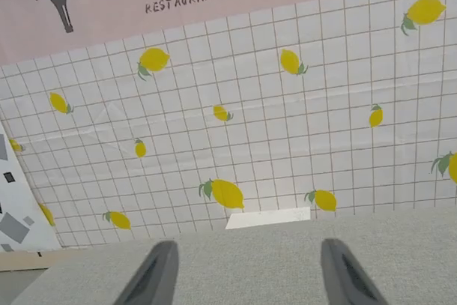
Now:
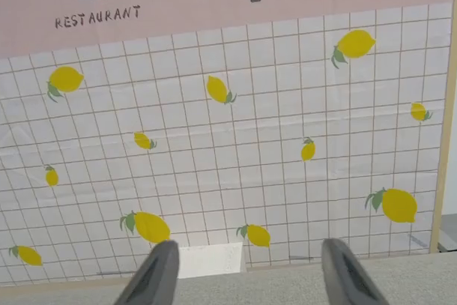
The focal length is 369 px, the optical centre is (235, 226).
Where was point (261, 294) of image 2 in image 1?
[352, 228]
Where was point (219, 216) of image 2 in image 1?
[288, 182]
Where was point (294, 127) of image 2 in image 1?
[362, 94]
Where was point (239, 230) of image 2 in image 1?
[307, 195]
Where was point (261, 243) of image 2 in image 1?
[328, 207]
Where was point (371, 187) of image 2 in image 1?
[437, 151]
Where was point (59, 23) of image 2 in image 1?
[149, 8]
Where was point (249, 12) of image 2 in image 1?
out of view
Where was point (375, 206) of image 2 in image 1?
[441, 170]
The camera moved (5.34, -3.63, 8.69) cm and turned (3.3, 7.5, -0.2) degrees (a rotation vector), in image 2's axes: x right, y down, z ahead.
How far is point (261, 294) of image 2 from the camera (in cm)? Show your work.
In image 1: (352, 228)
Lens distortion: small
With the camera's turn undone = (352, 228) rotated by (-3.3, -7.5, 0.2) degrees = (301, 249)
Disparity in y = 249 − 294 = -45 px
Pixels from centre = 249 − 226 = 23 px
Depth = (focal length × move down − pixels from centre × move ahead) ÷ disparity = (369 × (-3.63) − 23 × 8.69) ÷ (-45) = (-1339.47 − 199.87) ÷ (-45) = -1539.34 ÷ (-45) = 34.2 cm
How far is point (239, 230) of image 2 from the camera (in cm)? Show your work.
In image 1: (307, 195)
Lens distortion: small
With the camera's turn undone = (307, 195) rotated by (-3.3, -7.5, 0.2) degrees = (258, 217)
Disparity in x = 258 − 239 = 19 px
Pixels from centre = 258 − 235 = 23 px
Depth = (focal length × move right − pixels from centre × move ahead) ÷ disparity = (369 × 5.34 − 23 × 8.69) ÷ 19 = (1970.46 − 199.87) ÷ 19 = 1770.59 ÷ 19 = 93.2 cm
